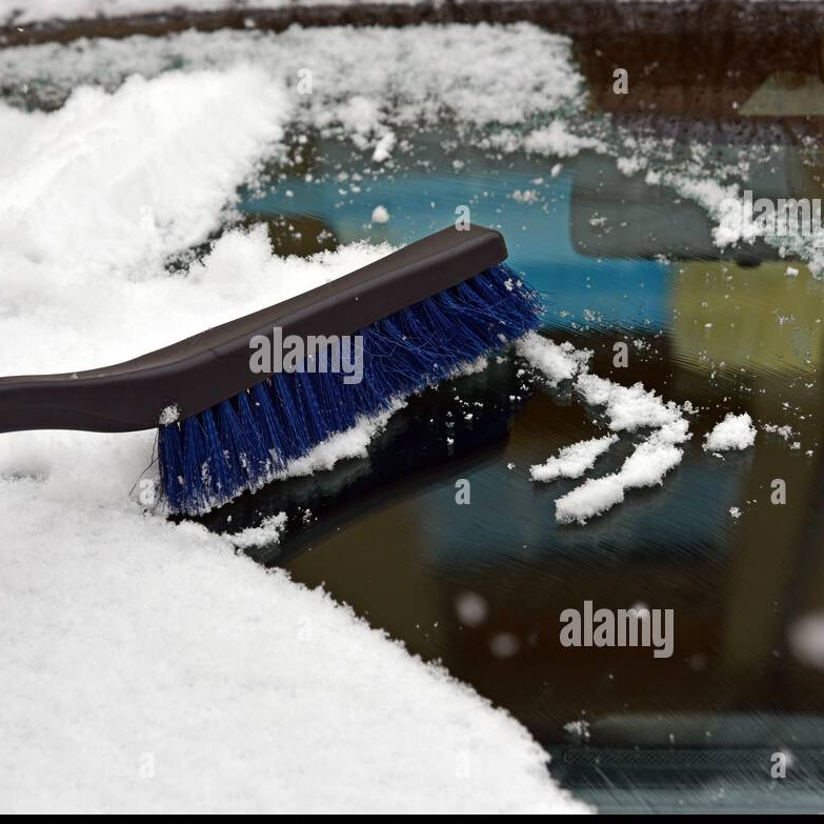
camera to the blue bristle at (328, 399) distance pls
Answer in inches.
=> I'd estimate 37.5 in.
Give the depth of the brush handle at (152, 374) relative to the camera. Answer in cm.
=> It's about 91.6 cm away.
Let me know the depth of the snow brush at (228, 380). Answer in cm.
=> 93.3 cm or so.
